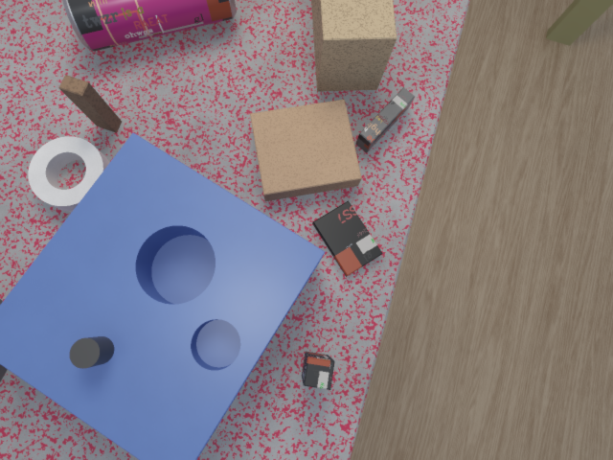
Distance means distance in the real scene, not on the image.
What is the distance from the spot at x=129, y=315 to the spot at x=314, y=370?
13.0 centimeters
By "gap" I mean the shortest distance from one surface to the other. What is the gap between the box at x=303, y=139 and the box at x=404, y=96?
0.6 centimeters
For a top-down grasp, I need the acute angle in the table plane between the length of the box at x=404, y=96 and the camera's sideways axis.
48 deg
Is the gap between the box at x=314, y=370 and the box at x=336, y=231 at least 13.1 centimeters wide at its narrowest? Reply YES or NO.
NO
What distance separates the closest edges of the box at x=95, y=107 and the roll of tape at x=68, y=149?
1.9 centimeters
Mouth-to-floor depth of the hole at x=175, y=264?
3.5 centimeters
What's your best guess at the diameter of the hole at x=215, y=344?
3.3 centimeters
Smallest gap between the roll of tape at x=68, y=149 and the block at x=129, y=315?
1.7 centimeters
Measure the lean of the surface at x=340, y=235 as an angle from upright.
90 deg
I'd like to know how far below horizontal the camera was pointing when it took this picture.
78 deg
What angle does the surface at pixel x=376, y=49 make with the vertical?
0 deg
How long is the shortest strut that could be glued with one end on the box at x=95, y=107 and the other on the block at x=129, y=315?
4.3 centimeters
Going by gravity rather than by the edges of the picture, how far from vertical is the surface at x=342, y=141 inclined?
90 deg
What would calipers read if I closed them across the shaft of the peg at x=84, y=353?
1.8 centimeters
